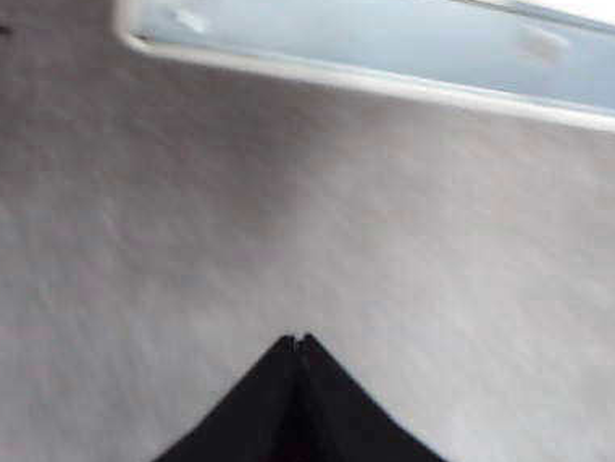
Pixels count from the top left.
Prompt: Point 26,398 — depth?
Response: 16 cm

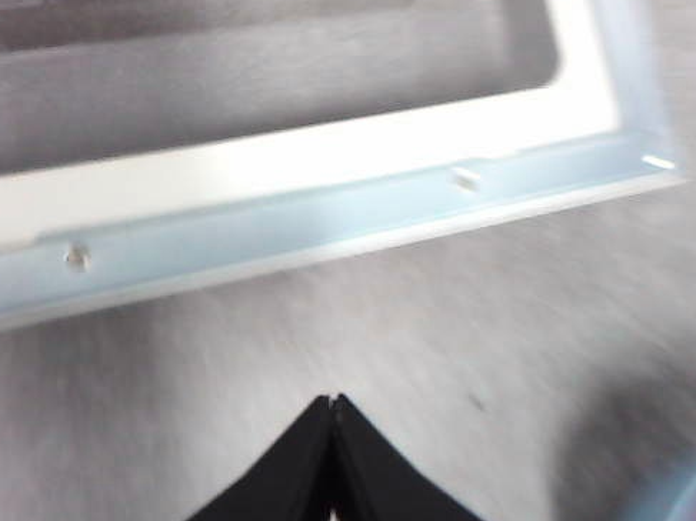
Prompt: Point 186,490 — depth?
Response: 22 cm

